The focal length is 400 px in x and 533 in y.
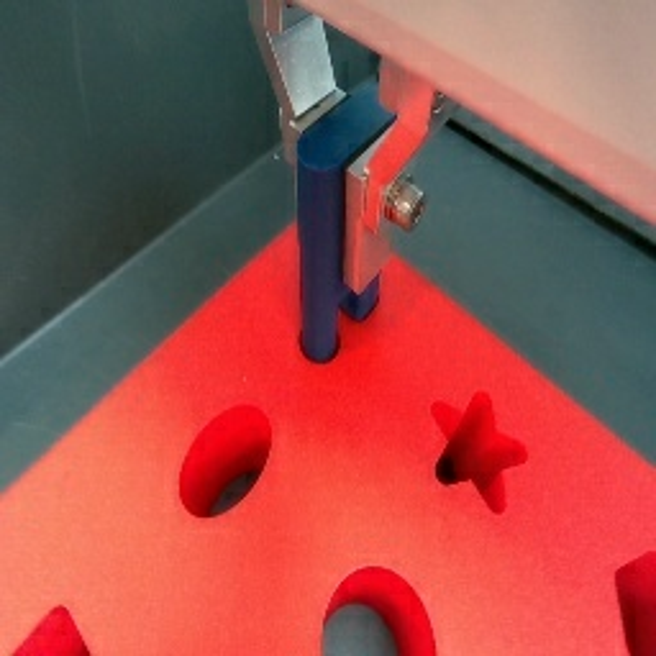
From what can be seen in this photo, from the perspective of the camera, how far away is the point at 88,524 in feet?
0.432

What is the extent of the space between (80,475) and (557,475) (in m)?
0.174

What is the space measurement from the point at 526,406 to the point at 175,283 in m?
0.196

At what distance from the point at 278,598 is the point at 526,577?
8.2 centimetres

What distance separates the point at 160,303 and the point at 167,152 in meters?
0.072

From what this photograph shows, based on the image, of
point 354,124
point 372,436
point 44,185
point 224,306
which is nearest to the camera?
point 354,124

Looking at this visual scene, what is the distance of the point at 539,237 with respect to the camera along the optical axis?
283 mm

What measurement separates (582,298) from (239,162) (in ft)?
0.801

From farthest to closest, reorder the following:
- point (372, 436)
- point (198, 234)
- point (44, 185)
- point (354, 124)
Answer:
point (198, 234), point (44, 185), point (372, 436), point (354, 124)

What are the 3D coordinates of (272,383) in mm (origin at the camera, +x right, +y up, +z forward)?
(-19, -17, 160)

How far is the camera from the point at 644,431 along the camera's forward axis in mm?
217

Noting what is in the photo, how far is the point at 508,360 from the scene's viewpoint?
0.172 m

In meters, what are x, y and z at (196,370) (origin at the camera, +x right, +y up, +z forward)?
(-0.050, -0.013, 0.161)

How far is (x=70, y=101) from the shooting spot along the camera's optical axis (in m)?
0.202

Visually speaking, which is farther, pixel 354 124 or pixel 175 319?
pixel 175 319

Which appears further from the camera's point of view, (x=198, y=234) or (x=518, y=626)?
(x=198, y=234)

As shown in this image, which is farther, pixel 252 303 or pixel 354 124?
pixel 252 303

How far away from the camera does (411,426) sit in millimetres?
155

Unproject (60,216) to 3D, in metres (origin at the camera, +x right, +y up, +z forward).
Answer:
(-0.140, 0.045, 0.213)

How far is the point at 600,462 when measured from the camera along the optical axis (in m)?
0.153

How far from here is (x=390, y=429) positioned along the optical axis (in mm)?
154

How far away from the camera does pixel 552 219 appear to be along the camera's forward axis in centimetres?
29.3

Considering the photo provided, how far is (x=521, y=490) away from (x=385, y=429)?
0.170 feet
